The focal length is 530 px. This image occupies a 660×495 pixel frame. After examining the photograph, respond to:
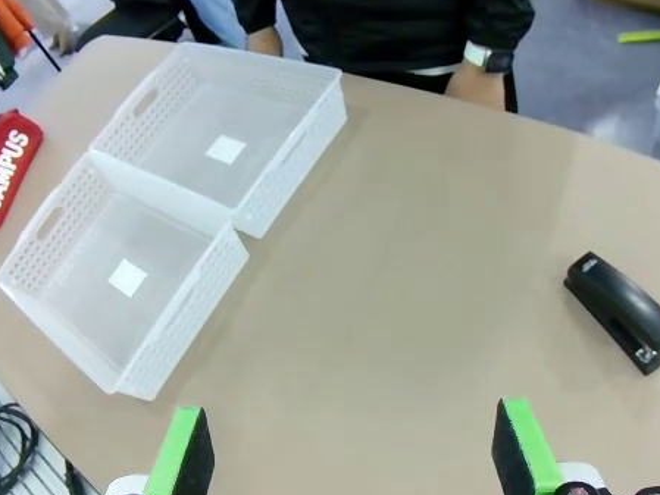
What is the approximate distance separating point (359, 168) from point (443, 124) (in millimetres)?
112

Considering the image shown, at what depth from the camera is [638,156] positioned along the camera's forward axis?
511 mm

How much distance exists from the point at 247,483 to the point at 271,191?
30.2 cm

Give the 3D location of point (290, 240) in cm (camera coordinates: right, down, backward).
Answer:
(-4.4, -0.8, -58.6)

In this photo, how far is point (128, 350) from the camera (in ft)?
1.88

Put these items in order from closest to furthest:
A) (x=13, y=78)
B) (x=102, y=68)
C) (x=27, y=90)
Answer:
1. (x=102, y=68)
2. (x=13, y=78)
3. (x=27, y=90)

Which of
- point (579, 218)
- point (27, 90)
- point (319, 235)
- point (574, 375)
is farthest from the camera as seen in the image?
point (27, 90)

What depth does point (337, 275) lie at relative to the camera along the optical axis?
54.8 centimetres

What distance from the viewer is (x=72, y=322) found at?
62.2cm

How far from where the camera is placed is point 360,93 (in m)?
0.67

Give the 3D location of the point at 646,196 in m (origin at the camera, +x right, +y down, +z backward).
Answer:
(0.327, -0.056, -0.487)

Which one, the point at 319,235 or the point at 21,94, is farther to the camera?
the point at 21,94

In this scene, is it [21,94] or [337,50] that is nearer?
[337,50]

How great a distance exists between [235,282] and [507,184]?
0.31m

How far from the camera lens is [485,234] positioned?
0.52m

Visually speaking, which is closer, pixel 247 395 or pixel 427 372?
pixel 427 372

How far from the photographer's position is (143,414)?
0.53 metres

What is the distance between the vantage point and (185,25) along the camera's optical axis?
2189mm

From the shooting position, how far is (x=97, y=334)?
1.965ft

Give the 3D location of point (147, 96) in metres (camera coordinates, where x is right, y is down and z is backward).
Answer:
(-0.263, -0.219, -0.723)

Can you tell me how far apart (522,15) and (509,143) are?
0.563 ft

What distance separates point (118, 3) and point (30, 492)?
2.20m

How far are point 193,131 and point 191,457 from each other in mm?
666
